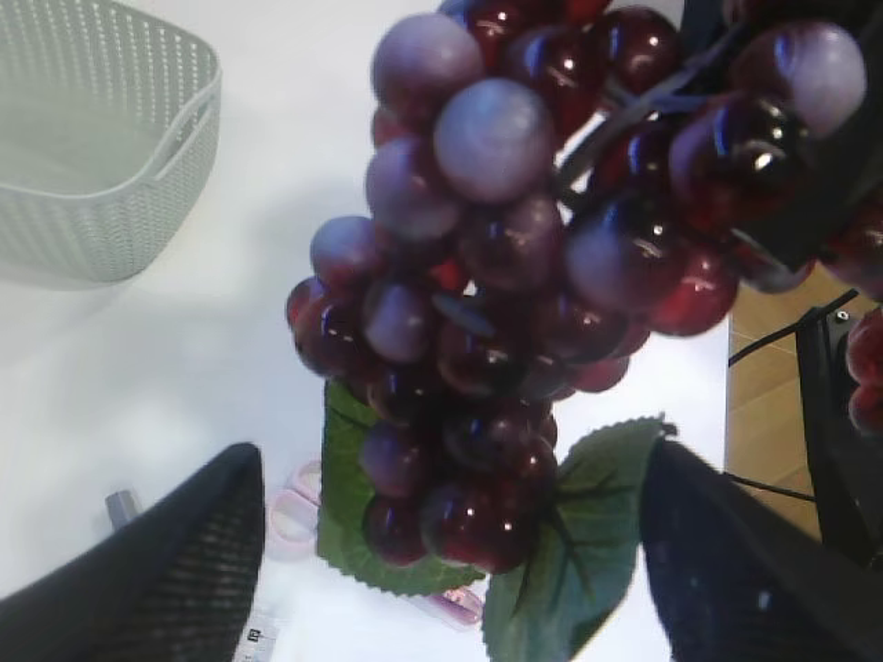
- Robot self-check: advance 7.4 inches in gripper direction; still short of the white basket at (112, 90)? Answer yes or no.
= yes
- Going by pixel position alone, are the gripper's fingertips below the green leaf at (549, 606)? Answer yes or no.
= no
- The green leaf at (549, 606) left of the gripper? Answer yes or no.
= no
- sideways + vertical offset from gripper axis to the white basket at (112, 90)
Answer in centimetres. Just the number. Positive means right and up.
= -22.7, 4.5
